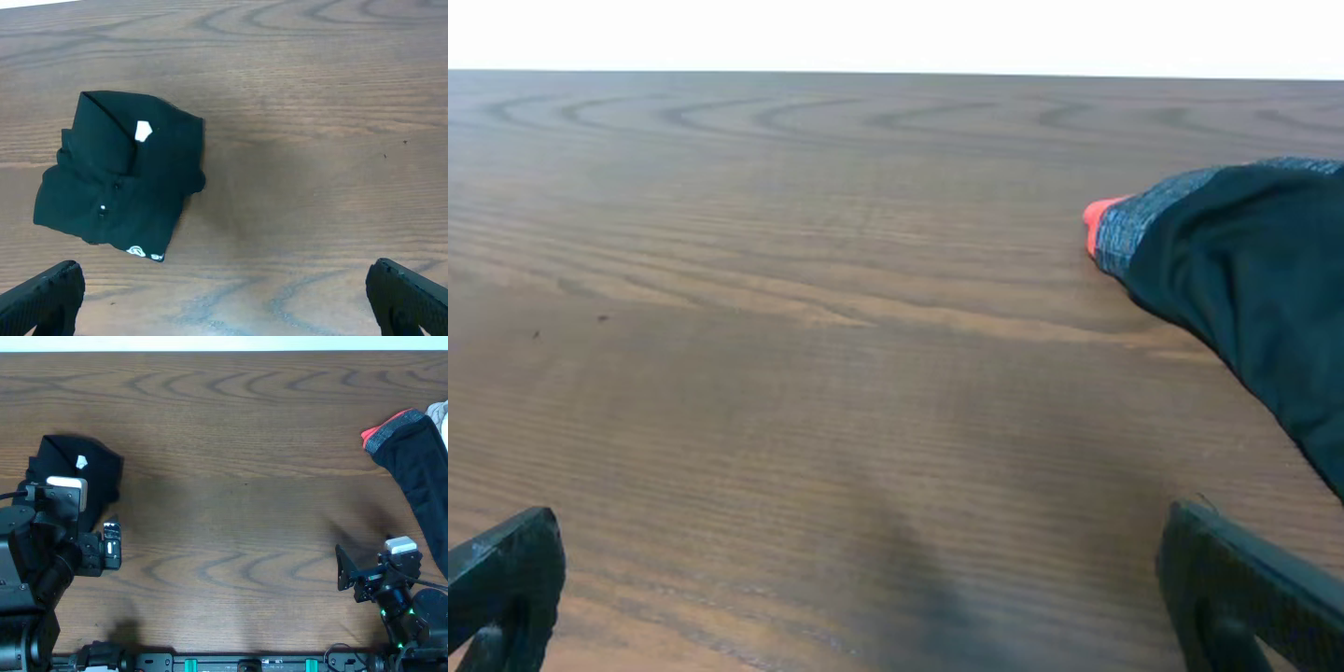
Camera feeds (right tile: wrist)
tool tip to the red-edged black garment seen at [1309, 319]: 0.270 meters
